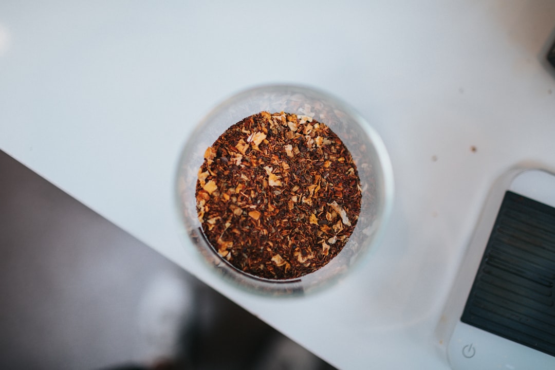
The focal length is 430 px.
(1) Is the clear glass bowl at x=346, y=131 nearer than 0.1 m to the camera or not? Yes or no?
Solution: no
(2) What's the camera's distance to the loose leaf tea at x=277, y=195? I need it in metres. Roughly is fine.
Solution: approximately 0.20 m
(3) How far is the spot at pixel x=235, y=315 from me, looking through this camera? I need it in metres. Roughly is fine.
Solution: approximately 0.28 m
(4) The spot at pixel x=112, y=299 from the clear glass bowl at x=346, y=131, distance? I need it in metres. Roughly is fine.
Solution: approximately 0.18 m
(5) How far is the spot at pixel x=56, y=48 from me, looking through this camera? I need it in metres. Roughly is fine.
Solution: approximately 0.22 m
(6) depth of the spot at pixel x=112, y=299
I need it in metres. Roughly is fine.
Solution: approximately 0.28 m
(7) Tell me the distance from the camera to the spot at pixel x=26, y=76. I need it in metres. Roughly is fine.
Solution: approximately 0.22 m
